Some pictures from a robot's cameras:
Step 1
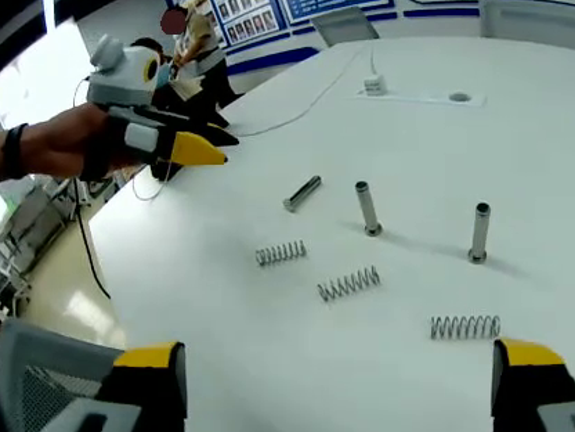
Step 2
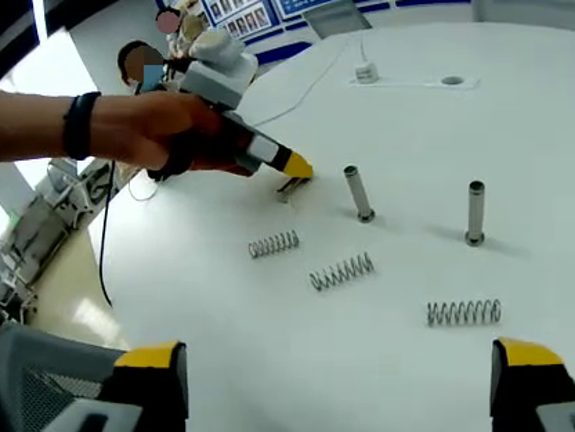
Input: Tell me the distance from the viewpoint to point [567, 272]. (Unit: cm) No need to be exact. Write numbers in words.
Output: fourteen centimetres
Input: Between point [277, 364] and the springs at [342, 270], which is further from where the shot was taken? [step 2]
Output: the springs at [342, 270]
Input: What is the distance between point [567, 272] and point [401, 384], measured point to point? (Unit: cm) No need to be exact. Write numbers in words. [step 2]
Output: fifteen centimetres
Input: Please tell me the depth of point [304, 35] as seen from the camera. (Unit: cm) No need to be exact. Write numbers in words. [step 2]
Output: two hundred forty-nine centimetres
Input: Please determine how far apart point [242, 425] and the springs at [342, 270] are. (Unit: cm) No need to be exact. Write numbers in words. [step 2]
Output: fifteen centimetres
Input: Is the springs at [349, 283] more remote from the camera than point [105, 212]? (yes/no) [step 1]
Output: no
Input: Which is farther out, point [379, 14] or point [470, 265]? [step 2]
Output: point [379, 14]
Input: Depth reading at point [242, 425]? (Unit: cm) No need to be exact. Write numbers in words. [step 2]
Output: eighteen centimetres
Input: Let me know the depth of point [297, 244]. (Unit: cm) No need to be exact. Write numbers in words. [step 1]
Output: thirty centimetres
